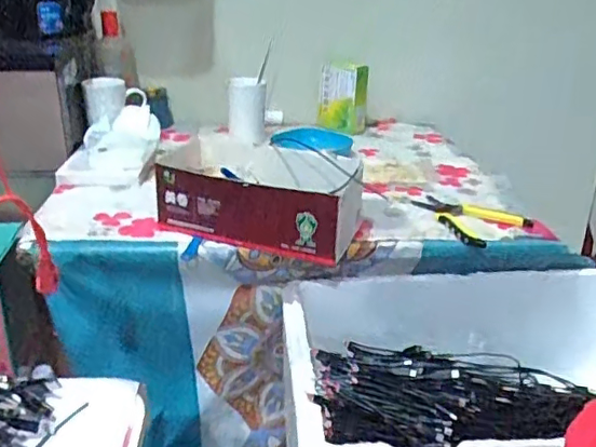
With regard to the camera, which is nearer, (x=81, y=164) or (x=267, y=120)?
(x=81, y=164)

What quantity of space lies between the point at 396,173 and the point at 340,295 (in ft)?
0.900

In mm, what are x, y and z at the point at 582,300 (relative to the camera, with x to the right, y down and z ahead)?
(408, 111, 884)

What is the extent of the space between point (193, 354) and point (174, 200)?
0.236 metres

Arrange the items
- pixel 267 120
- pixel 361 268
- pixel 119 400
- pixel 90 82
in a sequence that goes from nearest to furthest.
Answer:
pixel 119 400, pixel 361 268, pixel 90 82, pixel 267 120

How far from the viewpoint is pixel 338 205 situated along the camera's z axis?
2.370 ft

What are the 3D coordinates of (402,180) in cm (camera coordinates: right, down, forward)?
(17.0, -7.0, 100.7)

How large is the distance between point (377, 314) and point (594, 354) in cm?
33.8

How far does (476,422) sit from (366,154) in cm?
61.5

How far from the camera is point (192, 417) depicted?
93.6 centimetres

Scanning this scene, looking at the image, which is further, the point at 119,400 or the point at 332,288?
the point at 332,288

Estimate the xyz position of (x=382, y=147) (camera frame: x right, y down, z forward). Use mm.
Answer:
(163, -146, 1183)

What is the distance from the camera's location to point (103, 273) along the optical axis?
2.594 feet

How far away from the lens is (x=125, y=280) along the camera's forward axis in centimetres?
80.2

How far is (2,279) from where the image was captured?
91.0 cm

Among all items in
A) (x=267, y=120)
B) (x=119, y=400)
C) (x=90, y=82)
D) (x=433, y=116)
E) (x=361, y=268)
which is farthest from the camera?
(x=433, y=116)

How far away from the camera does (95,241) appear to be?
0.782 m

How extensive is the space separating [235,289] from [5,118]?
0.486 meters

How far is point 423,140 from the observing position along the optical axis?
1216 millimetres

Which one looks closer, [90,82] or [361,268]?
[361,268]

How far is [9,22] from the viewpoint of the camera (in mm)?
1000

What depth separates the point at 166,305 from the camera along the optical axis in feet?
2.741

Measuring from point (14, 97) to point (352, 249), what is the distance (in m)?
0.594
